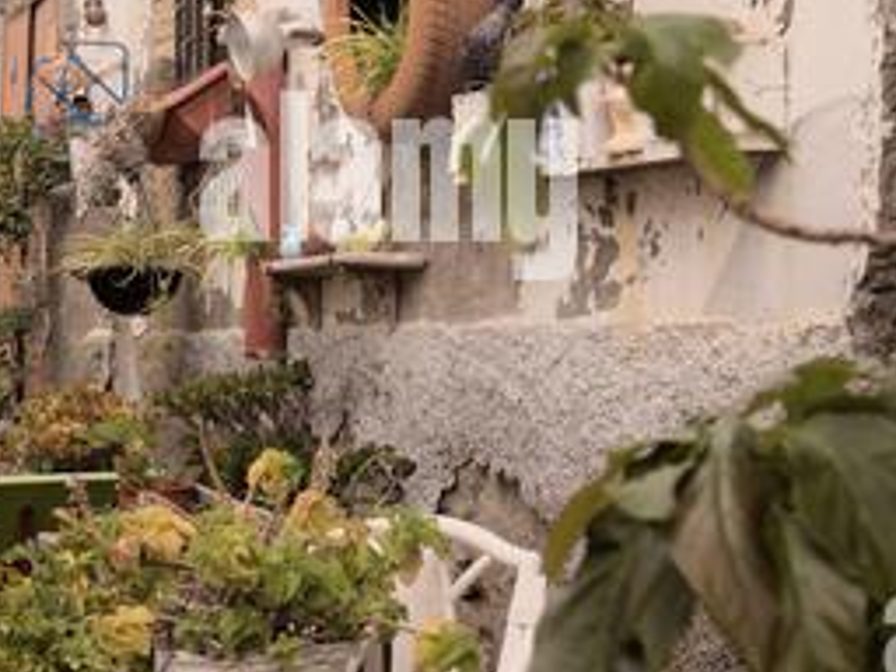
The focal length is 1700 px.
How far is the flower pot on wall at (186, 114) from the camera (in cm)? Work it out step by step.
Edges: (145, 148), (241, 91)
True size ≈ 34.4 cm
Apparent size = √((241 − 145)² + (148 − 91)²) = 112 px
Depth = focal length × true size / apparent size = 1700 × 34.4 / 112 = 522.1 cm
